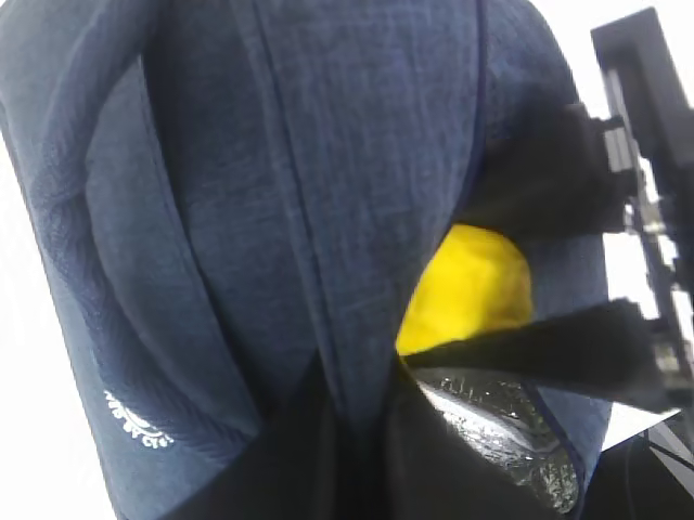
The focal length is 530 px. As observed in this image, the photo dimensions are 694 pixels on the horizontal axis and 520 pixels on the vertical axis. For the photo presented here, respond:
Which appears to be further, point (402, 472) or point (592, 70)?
point (592, 70)

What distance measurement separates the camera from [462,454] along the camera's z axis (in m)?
0.08

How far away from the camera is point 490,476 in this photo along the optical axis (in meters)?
0.07

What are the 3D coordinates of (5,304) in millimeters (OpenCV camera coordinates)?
(-181, 33, 285)

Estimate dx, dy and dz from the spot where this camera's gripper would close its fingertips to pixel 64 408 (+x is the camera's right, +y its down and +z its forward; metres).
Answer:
(-0.159, 0.057, 0.178)

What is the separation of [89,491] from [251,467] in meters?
0.29

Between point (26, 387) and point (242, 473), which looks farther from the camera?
point (26, 387)

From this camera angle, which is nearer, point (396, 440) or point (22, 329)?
point (396, 440)

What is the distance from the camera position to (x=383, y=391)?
0.303ft

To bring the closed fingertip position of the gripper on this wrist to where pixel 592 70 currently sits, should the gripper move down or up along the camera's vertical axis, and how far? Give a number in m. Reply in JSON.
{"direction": "up", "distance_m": 0.138}

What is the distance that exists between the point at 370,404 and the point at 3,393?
0.28 meters

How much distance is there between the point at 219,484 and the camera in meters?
0.07

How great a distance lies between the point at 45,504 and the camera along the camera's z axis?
30.4 centimetres

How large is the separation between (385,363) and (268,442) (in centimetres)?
2.5

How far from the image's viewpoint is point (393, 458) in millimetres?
75

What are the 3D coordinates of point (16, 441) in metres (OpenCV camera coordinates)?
(-0.182, 0.110, 0.296)

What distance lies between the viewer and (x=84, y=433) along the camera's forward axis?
30.3 cm

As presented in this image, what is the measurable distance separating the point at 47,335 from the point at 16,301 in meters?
0.02

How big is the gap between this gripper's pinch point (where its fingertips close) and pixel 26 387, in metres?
0.25

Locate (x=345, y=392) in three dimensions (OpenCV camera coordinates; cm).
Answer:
(0.0, 2.6, 9.4)

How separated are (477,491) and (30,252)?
28.3 centimetres

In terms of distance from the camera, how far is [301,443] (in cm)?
7.9

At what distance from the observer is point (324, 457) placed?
0.246 ft

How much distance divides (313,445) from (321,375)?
0.02 metres

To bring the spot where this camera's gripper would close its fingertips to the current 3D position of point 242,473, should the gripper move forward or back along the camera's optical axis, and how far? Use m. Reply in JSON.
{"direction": "back", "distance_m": 0.049}
